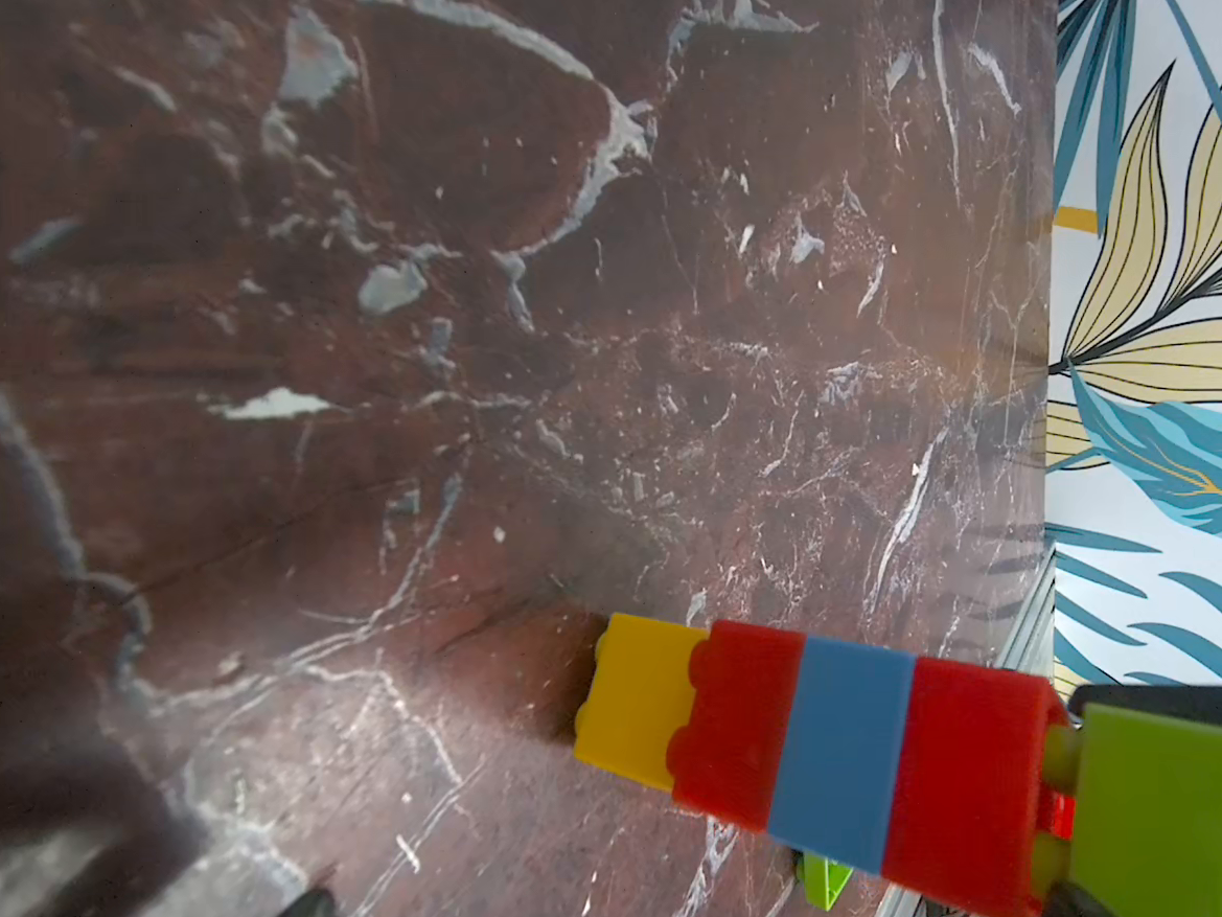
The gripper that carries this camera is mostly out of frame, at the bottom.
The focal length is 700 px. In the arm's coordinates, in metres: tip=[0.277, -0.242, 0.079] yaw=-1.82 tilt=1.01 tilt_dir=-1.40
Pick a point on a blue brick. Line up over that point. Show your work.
Blue brick: pixel (848, 716)
Where the gripper would land: (409, 783)
Offset right in the picture ≈ 0.042 m
Offset up in the picture ≈ 0.014 m
Picture right, in the arm's axes = (cos(yaw), sin(yaw)) = (cos(-1.82), sin(-1.82)) = (-0.247, -0.969)
Picture up, in the arm's axes = (-sin(yaw), cos(yaw)) = (0.969, -0.247)
Move = offset right × picture right + offset up × picture up = 0.042 × (-0.247, -0.969) + 0.014 × (0.969, -0.247) = (0.003, -0.044) m
New position = tip + move = (0.277, -0.242) + (0.003, -0.044) = (0.280, -0.286) m
Distance to move = √(0.003² + (-0.044)²) = 0.044 m
Lined up before the move (within 0.02 m)? 0.044 ≥ 0.02, so no
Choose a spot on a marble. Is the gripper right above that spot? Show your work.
Marble: pixel (422, 276)
Where the gripper would land: (409, 783)
Offset right in the picture ≈ 0.007 m
Offset up in the picture ≈ 0.087 m
Picture right, in the arm's axes = (cos(yaw), sin(yaw)) = (cos(-1.82), sin(-1.82)) = (-0.247, -0.969)
Picture up, in the arm's axes = (-sin(yaw), cos(yaw)) = (0.969, -0.247)
Move = offset right × picture right + offset up × picture up = 0.007 × (-0.247, -0.969) + 0.087 × (0.969, -0.247) = (0.083, -0.028) m
New position = tip + move = (0.277, -0.242) + (0.083, -0.028) = (0.360, -0.270) m
Distance to move = √(0.083² + (-0.028)²) = 0.088 m
Lined up (within 0.02 m)? 0.088 ≥ 0.02, so no
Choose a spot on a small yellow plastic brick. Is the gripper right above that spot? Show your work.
Small yellow plastic brick: pixel (631, 716)
Where the gripper would land: (409, 783)
Offset right in the picture ≈ 0.041 m
Offset up in the picture ≈ 0.003 m
Picture right, in the arm's axes = (cos(yaw), sin(yaw)) = (cos(-1.82), sin(-1.82)) = (-0.247, -0.969)
Picture up, in the arm's axes = (-sin(yaw), cos(yaw)) = (0.969, -0.247)
Move = offset right × picture right + offset up × picture up = 0.041 × (-0.247, -0.969) + 0.003 × (0.969, -0.247) = (-0.007, -0.040) m
New position = tip + move = (0.277, -0.242) + (-0.007, -0.040) = (0.270, -0.282) m
Distance to move = √((-0.007)² + (-0.040)²) = 0.041 m
Lined up (within 0.02 m)? 0.041 ≥ 0.02, so no
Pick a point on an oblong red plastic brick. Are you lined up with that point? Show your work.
Oblong red plastic brick: pixel (722, 756)
Where the gripper would land: (409, 783)
Offset right in the picture ≈ 0.037 m
Offset up in the picture ≈ 0.003 m
Picture right, in the arm's axes = (cos(yaw), sin(yaw)) = (cos(-1.82), sin(-1.82)) = (-0.247, -0.969)
Picture up, in the arm's axes = (-sin(yaw), cos(yaw)) = (0.969, -0.247)
Move = offset right × picture right + offset up × picture up = 0.037 × (-0.247, -0.969) + 0.003 × (0.969, -0.247) = (-0.006, -0.037) m
New position = tip + move = (0.277, -0.242) + (-0.006, -0.037) = (0.271, -0.279) m
Distance to move = √((-0.006)² + (-0.037)²) = 0.037 m
Lined up (within 0.02 m)? 0.037 ≥ 0.02, so no
